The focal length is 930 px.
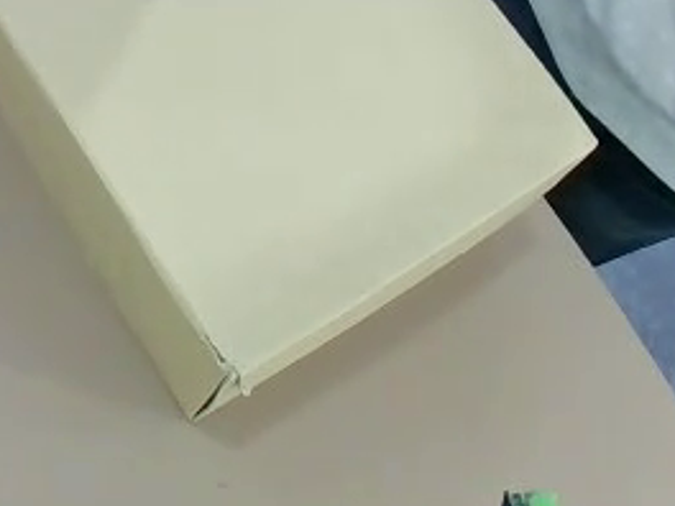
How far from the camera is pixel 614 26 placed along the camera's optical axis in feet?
2.076

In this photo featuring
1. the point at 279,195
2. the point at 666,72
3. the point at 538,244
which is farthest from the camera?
the point at 666,72

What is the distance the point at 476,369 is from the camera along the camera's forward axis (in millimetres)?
515

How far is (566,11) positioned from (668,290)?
3.445 ft

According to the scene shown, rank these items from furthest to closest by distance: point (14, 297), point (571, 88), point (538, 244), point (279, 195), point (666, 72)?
point (571, 88) > point (666, 72) > point (538, 244) > point (14, 297) > point (279, 195)

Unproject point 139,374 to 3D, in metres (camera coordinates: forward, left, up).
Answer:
(0.464, 0.101, -0.063)

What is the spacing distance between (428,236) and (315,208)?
0.050 meters

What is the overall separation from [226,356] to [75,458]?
0.138 meters

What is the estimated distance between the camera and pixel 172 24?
39.7 centimetres

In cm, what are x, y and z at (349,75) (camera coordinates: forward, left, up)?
(41.2, -0.6, 8.0)

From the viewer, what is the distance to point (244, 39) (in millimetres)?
404

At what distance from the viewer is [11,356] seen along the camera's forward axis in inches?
17.65

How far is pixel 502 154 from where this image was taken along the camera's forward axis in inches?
16.54

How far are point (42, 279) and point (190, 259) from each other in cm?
13.9

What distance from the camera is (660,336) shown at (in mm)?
1572

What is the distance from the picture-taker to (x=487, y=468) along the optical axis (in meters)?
0.498

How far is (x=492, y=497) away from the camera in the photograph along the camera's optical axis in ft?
1.621

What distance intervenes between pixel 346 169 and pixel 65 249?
170mm

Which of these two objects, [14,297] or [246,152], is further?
[14,297]

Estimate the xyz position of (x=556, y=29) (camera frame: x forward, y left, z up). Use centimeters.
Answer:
(69.5, -17.4, 17.1)

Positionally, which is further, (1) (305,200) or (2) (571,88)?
(2) (571,88)

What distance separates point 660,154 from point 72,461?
19.33 inches

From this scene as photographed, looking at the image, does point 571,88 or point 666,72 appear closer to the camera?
point 666,72
